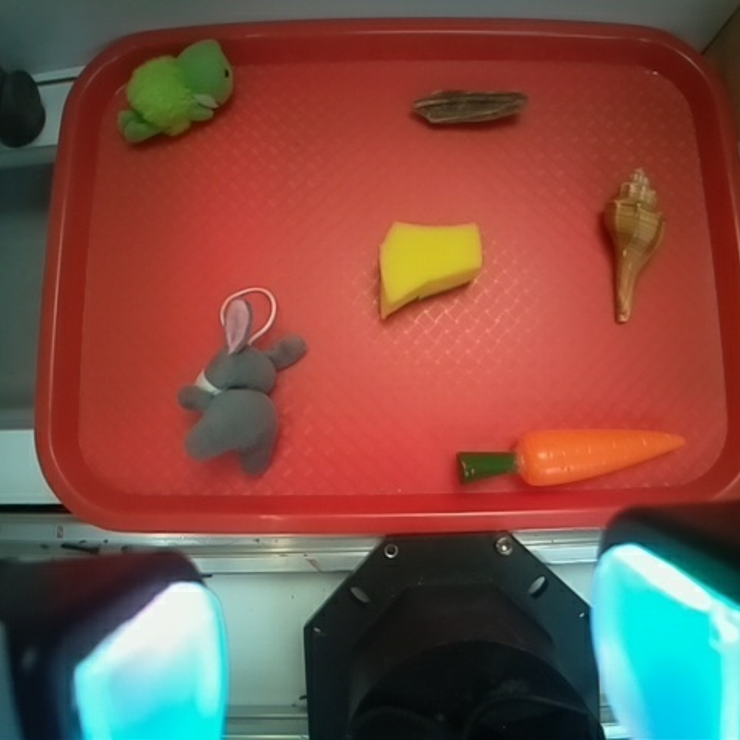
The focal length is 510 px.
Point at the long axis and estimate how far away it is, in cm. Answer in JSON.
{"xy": [469, 107], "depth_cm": 29.8}
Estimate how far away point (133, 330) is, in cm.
28.6
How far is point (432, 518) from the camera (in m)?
0.267
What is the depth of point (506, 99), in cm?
29.8
